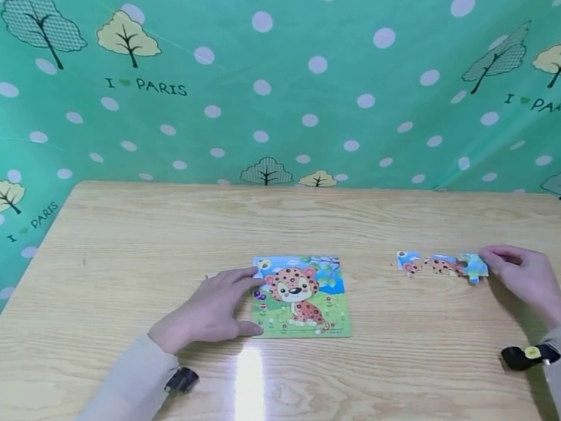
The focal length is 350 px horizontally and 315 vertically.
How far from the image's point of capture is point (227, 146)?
623 mm

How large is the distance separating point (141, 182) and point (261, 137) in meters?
0.29

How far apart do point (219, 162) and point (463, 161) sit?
45.7 centimetres

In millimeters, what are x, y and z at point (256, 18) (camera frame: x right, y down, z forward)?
(-30, -268, 438)

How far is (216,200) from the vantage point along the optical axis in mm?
706

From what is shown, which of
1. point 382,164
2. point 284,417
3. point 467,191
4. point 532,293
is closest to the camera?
point 284,417

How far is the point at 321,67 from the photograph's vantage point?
487 millimetres

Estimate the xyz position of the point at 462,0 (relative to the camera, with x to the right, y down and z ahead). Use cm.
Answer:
(21.3, -27.1, 41.1)

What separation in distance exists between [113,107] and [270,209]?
0.33m

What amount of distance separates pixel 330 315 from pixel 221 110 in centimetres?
39.0

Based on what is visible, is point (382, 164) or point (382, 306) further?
point (382, 164)

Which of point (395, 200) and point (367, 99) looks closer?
point (367, 99)

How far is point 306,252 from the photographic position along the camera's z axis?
0.62 meters

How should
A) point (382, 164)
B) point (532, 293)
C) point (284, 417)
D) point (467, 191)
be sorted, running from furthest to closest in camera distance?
point (467, 191)
point (382, 164)
point (532, 293)
point (284, 417)

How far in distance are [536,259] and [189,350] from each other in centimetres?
53.0

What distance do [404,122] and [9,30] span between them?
57.9 centimetres

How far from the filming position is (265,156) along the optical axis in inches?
25.43

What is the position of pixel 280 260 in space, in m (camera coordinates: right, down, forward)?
(-0.001, 0.094, 0.611)

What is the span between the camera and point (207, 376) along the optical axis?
0.49 meters

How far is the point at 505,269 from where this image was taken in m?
0.55

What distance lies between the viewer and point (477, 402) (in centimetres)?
48.4

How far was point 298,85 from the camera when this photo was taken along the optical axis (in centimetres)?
51.4

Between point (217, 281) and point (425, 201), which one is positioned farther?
point (425, 201)
